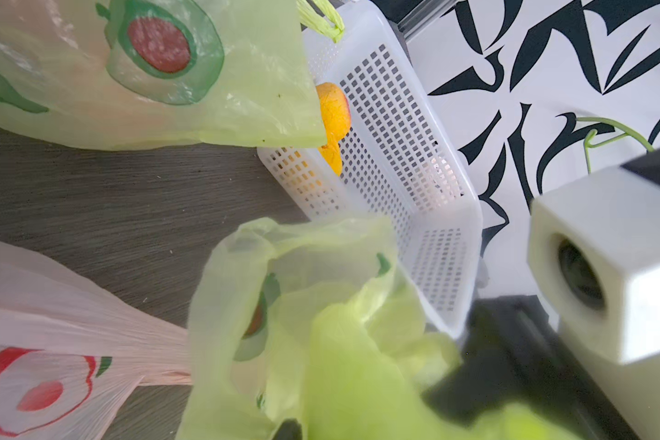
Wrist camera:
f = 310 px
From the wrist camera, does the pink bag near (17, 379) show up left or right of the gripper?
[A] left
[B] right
A

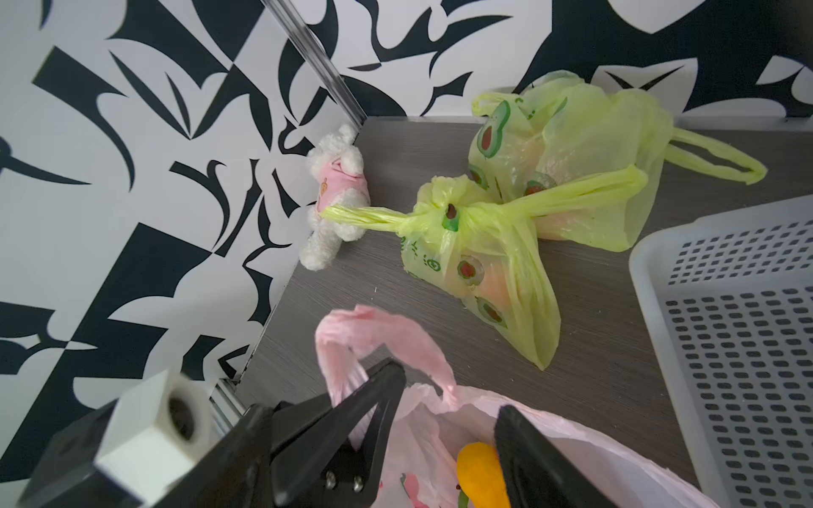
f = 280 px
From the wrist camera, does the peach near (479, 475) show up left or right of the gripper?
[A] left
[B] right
B

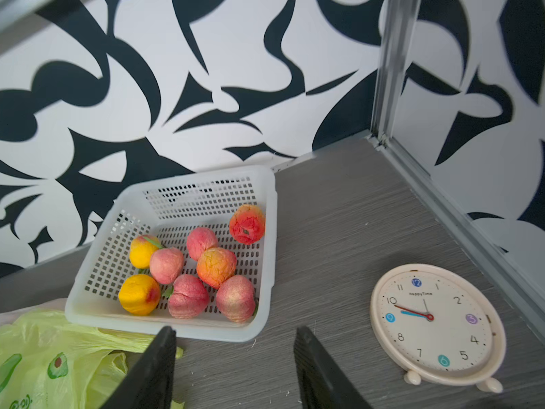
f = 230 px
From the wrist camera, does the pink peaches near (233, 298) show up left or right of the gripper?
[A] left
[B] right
A

